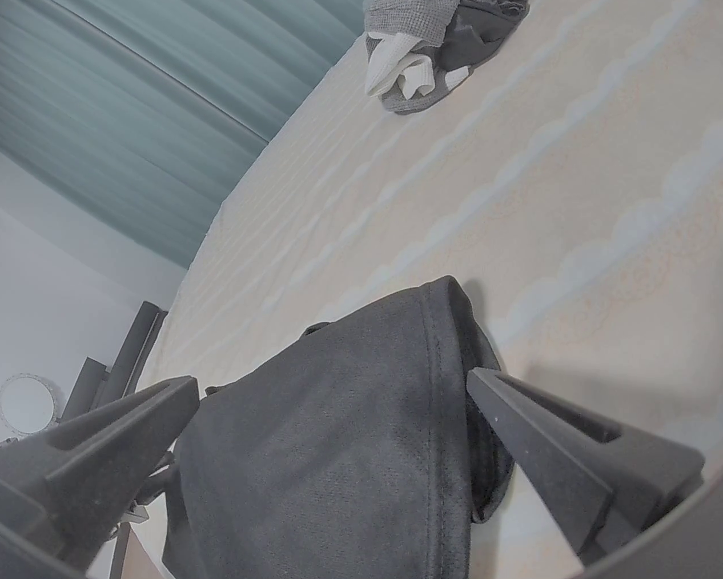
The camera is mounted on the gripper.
Quick one: depth of point column 107, row 354? Answer: 1.943 m, roughly.
Tell me how far into the scene point column 406, row 255 sits, measured from the camera. Answer: Approximately 0.202 m.
What's the range from the camera to point column 220, row 173? Answer: Depth: 1.685 m.
Between point column 295, row 210 and point column 263, row 67, which is at greater depth? Answer: Point column 263, row 67 lies farther out.
In three-dimensional space, how far apart are point column 295, row 210 and point column 107, row 354? Answer: Around 2.594 m, point to point.
